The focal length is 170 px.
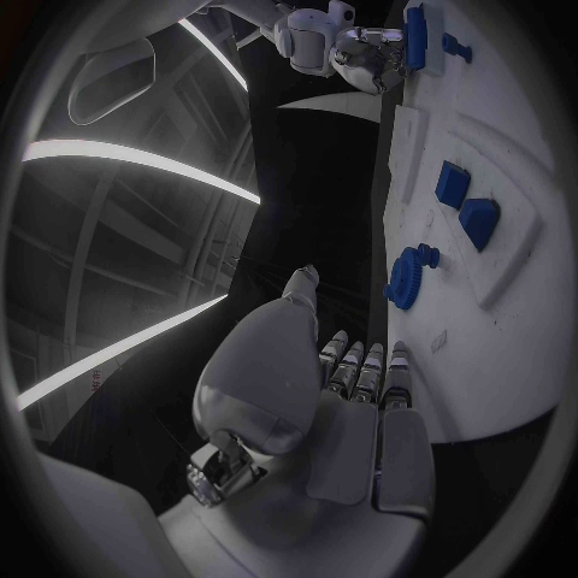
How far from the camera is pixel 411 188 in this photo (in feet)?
0.50

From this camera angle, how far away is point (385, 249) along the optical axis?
0.880ft

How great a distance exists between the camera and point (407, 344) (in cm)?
13.0

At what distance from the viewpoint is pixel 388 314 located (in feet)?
0.66

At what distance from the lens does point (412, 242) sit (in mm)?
151

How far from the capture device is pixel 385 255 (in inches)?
10.68

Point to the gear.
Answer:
[408, 276]
